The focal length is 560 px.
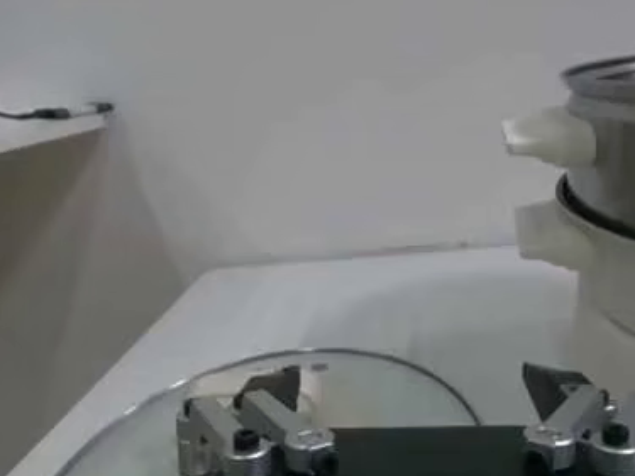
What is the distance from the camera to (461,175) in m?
0.679

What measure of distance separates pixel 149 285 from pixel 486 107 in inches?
20.89

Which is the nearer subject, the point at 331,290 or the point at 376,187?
the point at 331,290

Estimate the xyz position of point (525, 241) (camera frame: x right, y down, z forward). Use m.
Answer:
(0.127, 0.002, 0.328)

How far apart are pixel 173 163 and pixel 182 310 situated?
210 millimetres

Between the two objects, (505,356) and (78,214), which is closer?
(505,356)

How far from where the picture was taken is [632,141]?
0.824 feet

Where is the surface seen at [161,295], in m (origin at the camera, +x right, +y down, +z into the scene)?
(-0.224, 0.084, 0.840)

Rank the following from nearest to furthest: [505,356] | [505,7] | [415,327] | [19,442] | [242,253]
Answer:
[505,356], [415,327], [505,7], [242,253], [19,442]

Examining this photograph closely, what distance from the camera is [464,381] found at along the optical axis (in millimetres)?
436

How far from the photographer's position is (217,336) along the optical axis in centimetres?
58.7

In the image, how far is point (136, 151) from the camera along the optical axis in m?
0.773

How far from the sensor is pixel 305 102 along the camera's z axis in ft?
2.285

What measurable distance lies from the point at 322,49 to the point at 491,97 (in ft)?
0.683

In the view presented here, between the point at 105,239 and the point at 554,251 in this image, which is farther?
the point at 105,239

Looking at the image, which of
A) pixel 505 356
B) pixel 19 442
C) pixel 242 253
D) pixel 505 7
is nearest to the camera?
pixel 505 356

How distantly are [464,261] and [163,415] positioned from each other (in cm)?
38.2

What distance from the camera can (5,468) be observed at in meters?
1.036

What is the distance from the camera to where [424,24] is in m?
0.633

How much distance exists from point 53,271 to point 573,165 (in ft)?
2.579

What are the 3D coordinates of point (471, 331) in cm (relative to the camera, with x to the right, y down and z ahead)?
(14.4, 8.7, 50.7)

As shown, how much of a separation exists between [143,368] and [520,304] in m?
0.373

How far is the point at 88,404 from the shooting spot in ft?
1.661
